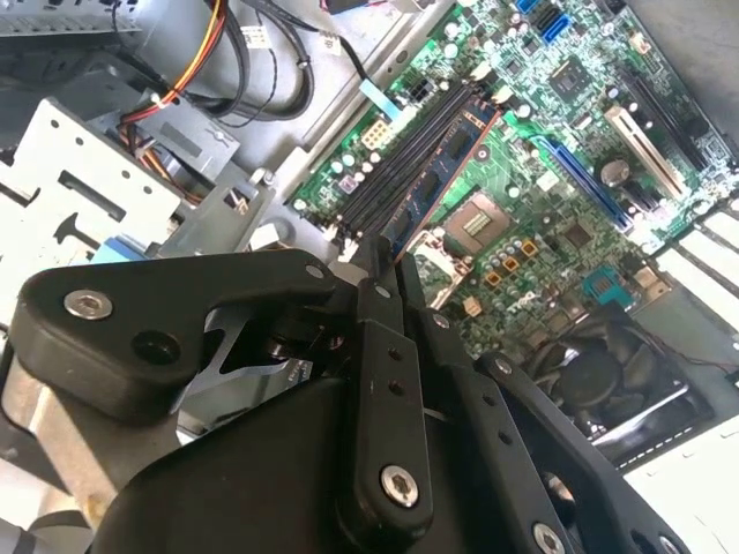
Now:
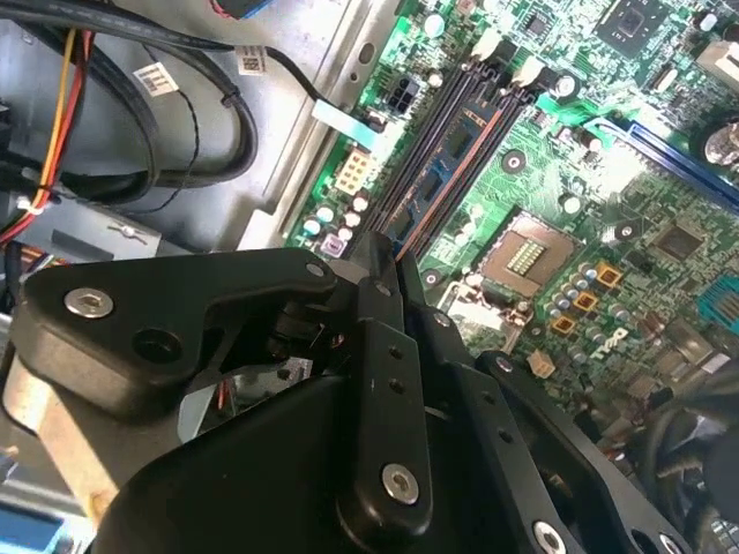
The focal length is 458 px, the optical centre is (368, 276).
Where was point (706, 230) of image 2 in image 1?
[595, 230]
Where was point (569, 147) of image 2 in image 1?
[519, 152]
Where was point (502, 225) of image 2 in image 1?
[466, 196]
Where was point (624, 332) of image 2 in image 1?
[532, 295]
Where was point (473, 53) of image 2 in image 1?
[471, 74]
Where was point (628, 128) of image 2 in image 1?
[557, 147]
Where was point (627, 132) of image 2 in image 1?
[556, 149]
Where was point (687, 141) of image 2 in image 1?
[592, 166]
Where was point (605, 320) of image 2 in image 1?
[521, 282]
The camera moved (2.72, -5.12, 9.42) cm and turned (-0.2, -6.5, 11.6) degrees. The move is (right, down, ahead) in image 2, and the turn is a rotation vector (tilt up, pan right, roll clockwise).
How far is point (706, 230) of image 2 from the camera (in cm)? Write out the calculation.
Same point in image 1: (595, 230)
Lens distortion: small
Corrected for the turn = (595, 230) rotated by (0.2, 6.5, -11.6) degrees = (648, 172)
Shift in x = 648 − 706 = -58 px
Pixels from centre = 648 − 368 = 280 px
Depth = (focal length × move right − pixels from centre × move ahead) / shift = (458 × 2.72 − 280 × 9.42) / (-58) = (1245.76 − 2637.6) / (-58) = -1391.84 / (-58) = 24.0 cm
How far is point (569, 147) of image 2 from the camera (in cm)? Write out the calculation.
Same point in image 1: (519, 152)
Lens distortion: small
Corrected for the turn = (519, 152) rotated by (0.2, 6.5, -11.6) degrees = (549, 111)
Shift in y = 111 − 147 = -36 px
Pixels from centre = 111 − 276 = -165 px
Depth = (focal length × move down − pixels from centre × move ahead) / shift = (458 × (-5.12) − (-165) × 9.42) / (-36) = (-2344.96 − (-1554.3)) / (-36) = -790.66 / (-36) = 22.0 cm
